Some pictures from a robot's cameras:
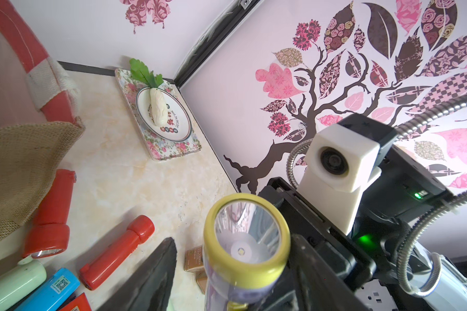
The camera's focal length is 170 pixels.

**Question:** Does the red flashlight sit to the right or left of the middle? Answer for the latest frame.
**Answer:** left

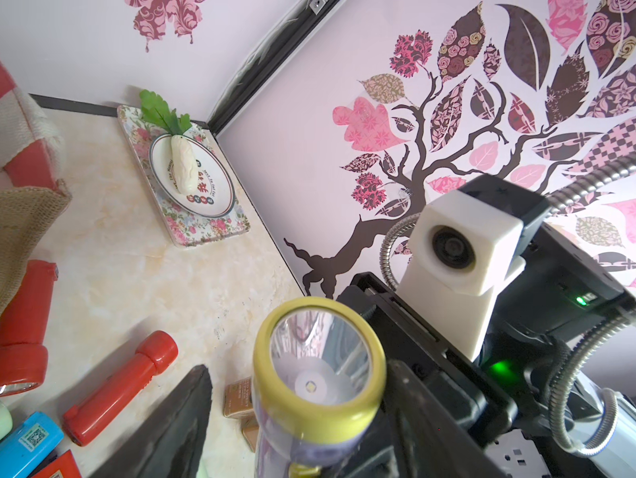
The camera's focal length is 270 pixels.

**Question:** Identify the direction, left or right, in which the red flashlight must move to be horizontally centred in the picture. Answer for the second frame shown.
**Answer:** right

